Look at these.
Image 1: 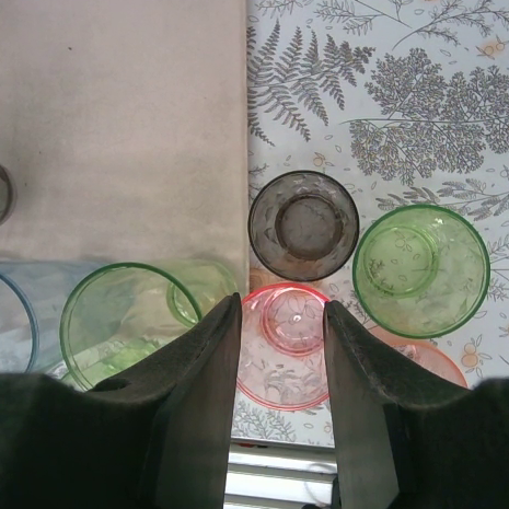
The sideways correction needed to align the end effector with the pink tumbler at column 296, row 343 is 1 centimeter to the right.
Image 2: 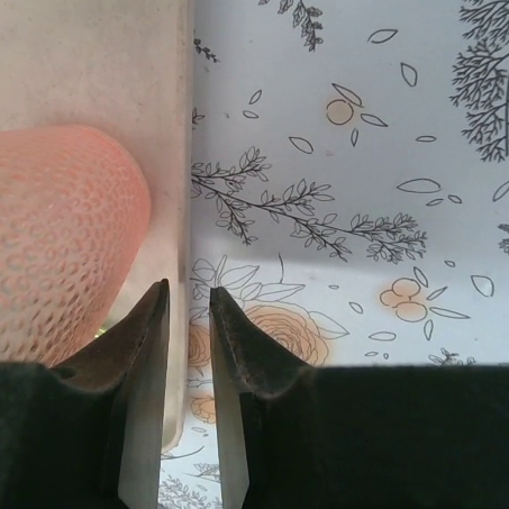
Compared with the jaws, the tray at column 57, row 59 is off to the left.
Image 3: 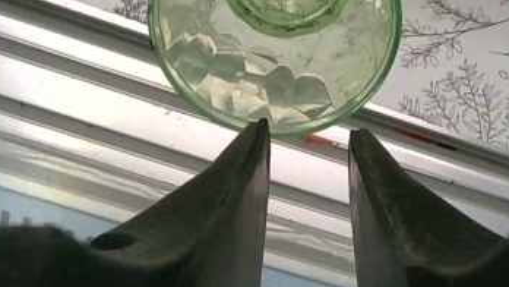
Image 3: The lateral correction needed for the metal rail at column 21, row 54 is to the left.
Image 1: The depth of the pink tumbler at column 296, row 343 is 37 centimeters.
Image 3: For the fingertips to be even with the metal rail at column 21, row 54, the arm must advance 9 centimeters.
